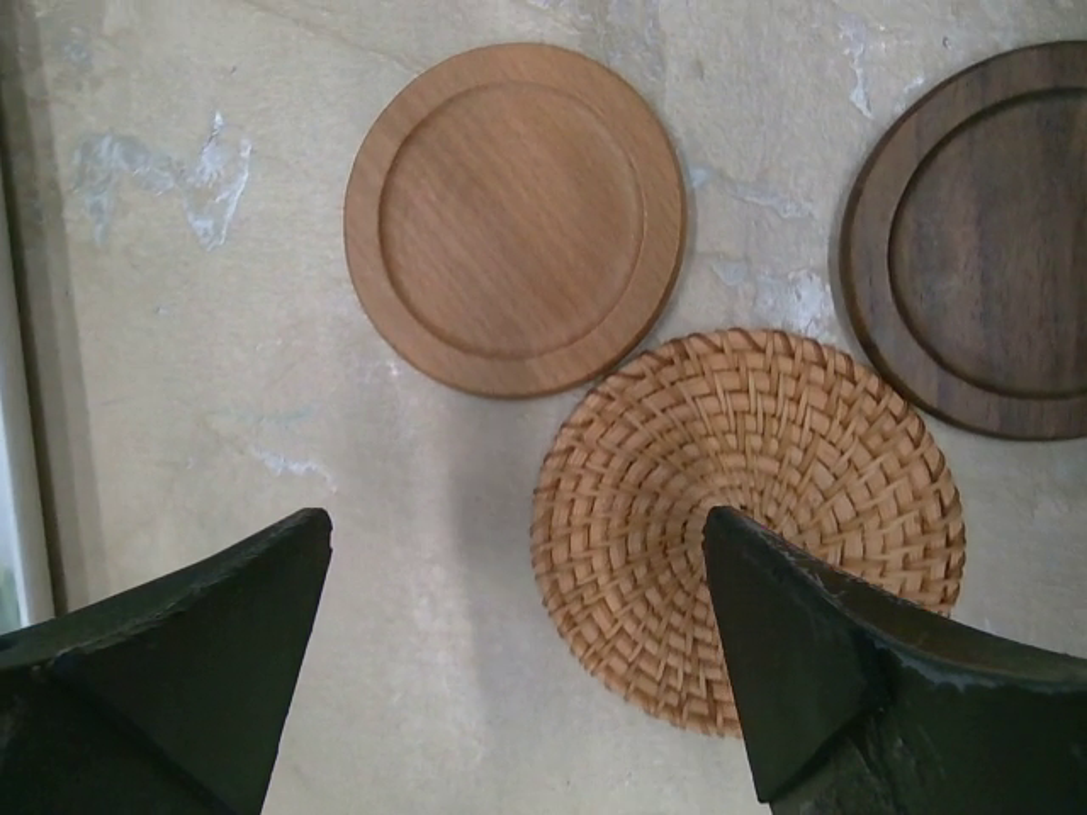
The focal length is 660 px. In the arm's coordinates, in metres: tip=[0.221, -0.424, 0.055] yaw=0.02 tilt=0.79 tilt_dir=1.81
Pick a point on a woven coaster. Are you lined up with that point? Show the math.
Woven coaster: at (765, 423)
Where the gripper would land if lowered vertically: (544, 499)
Gap right in the picture ≈ 0.056 m
Gap up in the picture ≈ 0.021 m
Picture right, in the arm's axes = (cos(yaw), sin(yaw)) = (cos(0.02), sin(0.02)) = (1.000, 0.020)
Picture up, in the arm's axes = (-sin(yaw), cos(yaw)) = (-0.020, 1.000)
Move = gap right × picture right + gap up × picture up = 0.056 × (1.000, 0.020) + 0.021 × (-0.020, 1.000) = (0.056, 0.022) m
Goal = tip + move = (0.221, -0.424) + (0.056, 0.022) = (0.277, -0.402) m
Distance to move = √(0.056² + 0.022²) = 0.060 m
Lined up (within 0.02 m)? 0.060 ≥ 0.02, so no
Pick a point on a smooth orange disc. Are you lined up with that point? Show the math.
Smooth orange disc: at (515, 216)
Where the gripper would land if lowered vertically: (544, 499)
Gap right in the picture ≈ -0.008 m
Gap up in the picture ≈ 0.074 m
Picture right, in the arm's axes = (cos(yaw), sin(yaw)) = (cos(0.02), sin(0.02)) = (1.000, 0.020)
Picture up, in the arm's axes = (-sin(yaw), cos(yaw)) = (-0.020, 1.000)
Move = gap right × picture right + gap up × picture up = -0.008 × (1.000, 0.020) + 0.074 × (-0.020, 1.000) = (-0.009, 0.074) m
Goal = tip + move = (0.221, -0.424) + (-0.009, 0.074) = (0.212, -0.350) m
Distance to move = √((-0.009)² + 0.074²) = 0.075 m
Lined up (within 0.02 m)? 0.075 ≥ 0.02, so no
